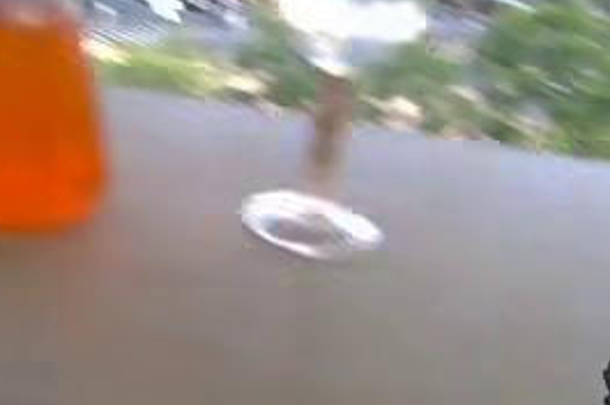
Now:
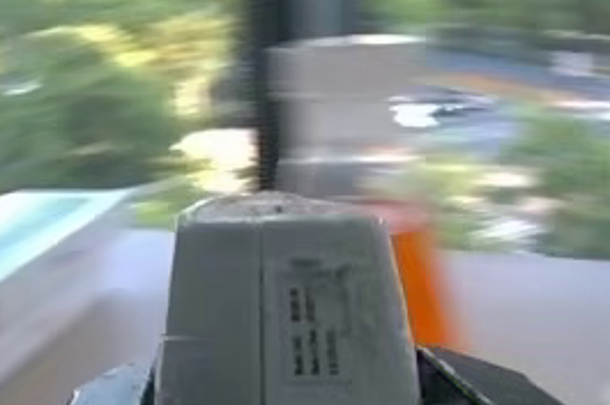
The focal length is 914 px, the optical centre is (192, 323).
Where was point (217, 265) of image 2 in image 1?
moved
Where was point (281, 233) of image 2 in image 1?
moved
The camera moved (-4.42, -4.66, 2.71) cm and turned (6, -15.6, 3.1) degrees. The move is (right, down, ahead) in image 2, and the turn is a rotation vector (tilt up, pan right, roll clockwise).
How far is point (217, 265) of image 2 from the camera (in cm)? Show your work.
In image 1: it moved, so can't triangulate
Estimated depth ≈ 9.5 cm
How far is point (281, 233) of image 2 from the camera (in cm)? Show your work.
In image 1: it moved, so can't triangulate
Estimated depth ≈ 10.0 cm
